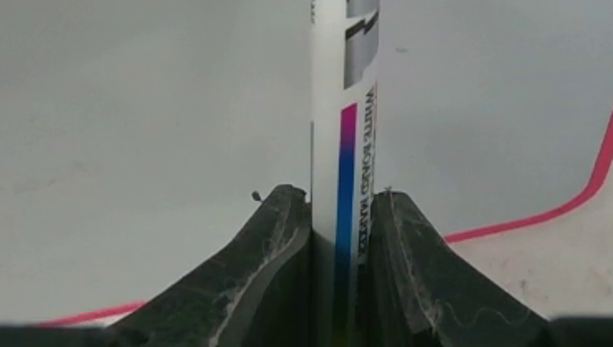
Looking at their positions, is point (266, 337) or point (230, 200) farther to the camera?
point (230, 200)

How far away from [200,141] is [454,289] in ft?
0.408

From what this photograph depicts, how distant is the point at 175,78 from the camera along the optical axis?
0.177 metres

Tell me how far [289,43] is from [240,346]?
11.1 cm

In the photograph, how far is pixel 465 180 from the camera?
0.255 m

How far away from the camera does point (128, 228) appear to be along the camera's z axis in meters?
0.240

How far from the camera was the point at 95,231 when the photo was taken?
0.785 ft

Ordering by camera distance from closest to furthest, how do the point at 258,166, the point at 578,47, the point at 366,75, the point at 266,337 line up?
the point at 266,337, the point at 366,75, the point at 578,47, the point at 258,166

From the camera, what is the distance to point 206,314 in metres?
0.082

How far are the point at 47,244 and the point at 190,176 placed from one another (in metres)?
0.062

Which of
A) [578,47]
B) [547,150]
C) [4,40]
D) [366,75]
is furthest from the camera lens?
[547,150]

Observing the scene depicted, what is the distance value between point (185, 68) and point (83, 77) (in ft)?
0.077

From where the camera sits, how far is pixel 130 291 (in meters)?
0.280

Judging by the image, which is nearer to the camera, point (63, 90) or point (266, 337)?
point (266, 337)

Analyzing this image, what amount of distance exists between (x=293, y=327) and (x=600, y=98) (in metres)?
0.158

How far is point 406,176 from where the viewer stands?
0.246m

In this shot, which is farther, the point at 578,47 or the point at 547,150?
the point at 547,150

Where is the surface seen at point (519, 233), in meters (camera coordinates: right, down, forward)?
(0.089, 0.025, 0.299)

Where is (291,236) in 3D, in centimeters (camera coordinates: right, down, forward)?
(-0.2, 0.9, 11.1)

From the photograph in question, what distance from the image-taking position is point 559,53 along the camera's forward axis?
19.5 centimetres

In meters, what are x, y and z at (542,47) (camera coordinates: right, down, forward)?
(0.064, -0.034, 0.191)

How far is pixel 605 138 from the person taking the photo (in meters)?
0.244

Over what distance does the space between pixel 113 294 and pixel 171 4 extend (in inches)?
6.21
